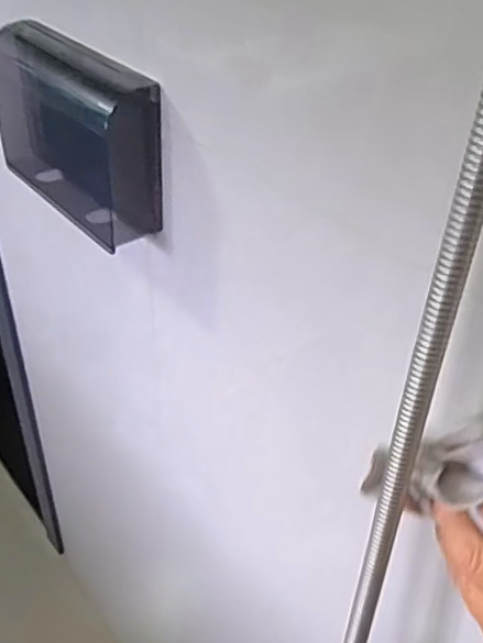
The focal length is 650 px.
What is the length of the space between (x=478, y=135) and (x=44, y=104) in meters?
0.428

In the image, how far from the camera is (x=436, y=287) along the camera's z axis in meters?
0.277

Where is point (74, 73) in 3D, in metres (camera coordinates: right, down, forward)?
(-0.131, -0.194, 0.502)

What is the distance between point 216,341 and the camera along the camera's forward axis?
1.305m

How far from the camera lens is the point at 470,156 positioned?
9.68 inches

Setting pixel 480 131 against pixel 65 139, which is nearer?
pixel 480 131

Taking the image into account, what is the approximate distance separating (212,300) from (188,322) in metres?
0.066

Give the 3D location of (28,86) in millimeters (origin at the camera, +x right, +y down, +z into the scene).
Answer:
(-188, -207, 564)

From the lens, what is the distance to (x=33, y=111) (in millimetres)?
579

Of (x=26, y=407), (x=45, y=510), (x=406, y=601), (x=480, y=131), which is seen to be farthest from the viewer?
(x=45, y=510)

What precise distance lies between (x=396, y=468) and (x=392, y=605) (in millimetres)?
181

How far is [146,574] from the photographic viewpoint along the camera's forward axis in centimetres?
130.7

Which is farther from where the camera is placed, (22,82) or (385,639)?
(22,82)

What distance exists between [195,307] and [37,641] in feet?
2.465

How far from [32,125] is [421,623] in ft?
1.703

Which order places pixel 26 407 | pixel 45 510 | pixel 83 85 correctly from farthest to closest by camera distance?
pixel 45 510, pixel 26 407, pixel 83 85

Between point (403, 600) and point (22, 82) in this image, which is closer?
point (403, 600)

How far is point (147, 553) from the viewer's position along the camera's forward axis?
4.329ft

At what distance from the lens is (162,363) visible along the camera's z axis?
129.6 cm

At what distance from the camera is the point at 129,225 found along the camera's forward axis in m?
0.519

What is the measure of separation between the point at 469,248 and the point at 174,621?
3.954 ft

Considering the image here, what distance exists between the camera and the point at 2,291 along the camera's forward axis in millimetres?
946

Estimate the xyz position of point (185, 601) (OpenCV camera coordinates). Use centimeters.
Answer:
(-11.2, 55.6, 126.9)
